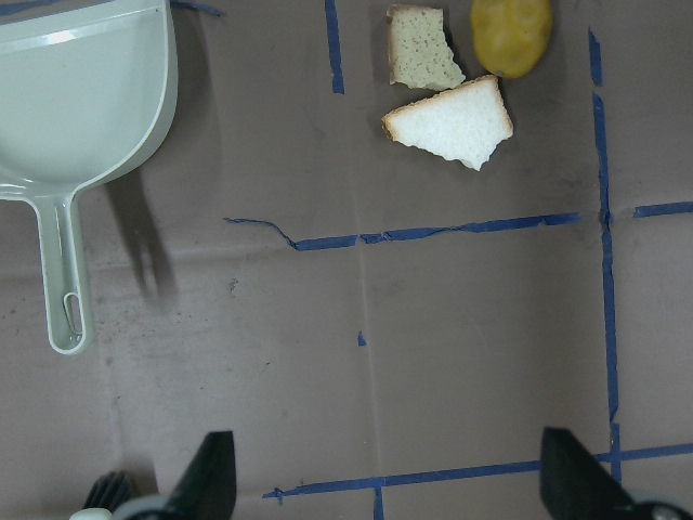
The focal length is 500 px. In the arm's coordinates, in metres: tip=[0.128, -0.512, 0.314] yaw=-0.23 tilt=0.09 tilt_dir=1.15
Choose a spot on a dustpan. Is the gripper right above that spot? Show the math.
Dustpan: pixel (90, 73)
Where the gripper would land: (357, 311)
Gap right in the image ~ -0.235 m
Gap up in the image ~ 0.224 m
Image right, in the arm's axes = (cos(yaw), sin(yaw)) = (cos(-0.23), sin(-0.23)) = (0.974, -0.228)
Image up, in the arm's axes = (-sin(yaw), cos(yaw)) = (0.228, 0.974)
Move = gap right * image right + gap up * image up = -0.235 * (0.974, -0.228) + 0.224 * (0.228, 0.974) = (-0.178, 0.272) m
Goal = tip + move = (0.128, -0.512) + (-0.178, 0.272) = (-0.050, -0.240) m
Distance to move = sqrt((-0.178)**2 + 0.272**2) = 0.325 m
Lined up (within 0.02 m)? 0.325 >= 0.02, so no
